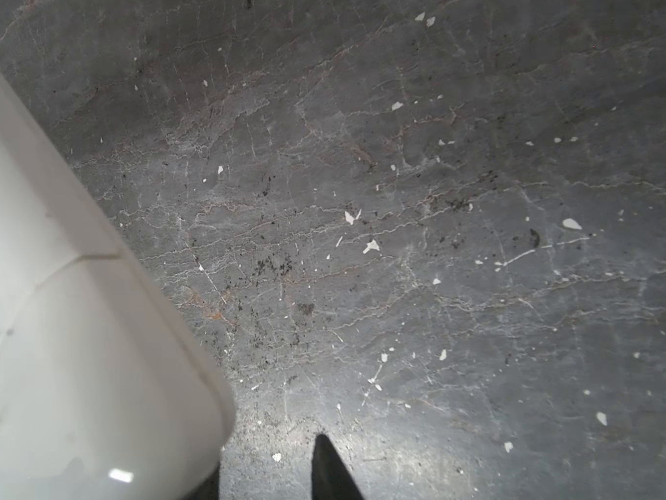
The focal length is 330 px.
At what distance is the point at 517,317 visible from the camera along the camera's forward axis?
22.9cm

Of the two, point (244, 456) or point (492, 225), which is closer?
point (492, 225)

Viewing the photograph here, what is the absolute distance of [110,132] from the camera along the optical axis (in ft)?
0.912

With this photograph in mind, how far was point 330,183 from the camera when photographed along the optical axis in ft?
0.808

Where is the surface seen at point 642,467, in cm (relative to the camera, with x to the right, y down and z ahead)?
(16.8, 11.4, 21.9)

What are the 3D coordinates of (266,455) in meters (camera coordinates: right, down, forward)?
(-0.054, 0.154, 0.252)

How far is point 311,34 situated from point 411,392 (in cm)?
25.1

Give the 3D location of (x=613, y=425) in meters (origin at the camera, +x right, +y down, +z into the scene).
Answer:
(0.156, 0.094, 0.221)

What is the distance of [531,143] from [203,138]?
22.9 centimetres

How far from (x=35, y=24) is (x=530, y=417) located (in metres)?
0.537

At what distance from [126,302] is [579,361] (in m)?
0.253

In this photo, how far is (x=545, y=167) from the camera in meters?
0.228

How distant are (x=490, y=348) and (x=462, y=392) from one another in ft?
0.106

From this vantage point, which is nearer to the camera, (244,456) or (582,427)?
(582,427)

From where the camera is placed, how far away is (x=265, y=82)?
0.835 ft

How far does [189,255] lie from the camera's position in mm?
264

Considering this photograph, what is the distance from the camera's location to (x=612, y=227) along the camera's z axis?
8.76 inches

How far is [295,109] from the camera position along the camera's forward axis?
0.822 ft

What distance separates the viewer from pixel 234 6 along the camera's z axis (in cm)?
25.9

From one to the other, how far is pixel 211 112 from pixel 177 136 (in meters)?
0.037
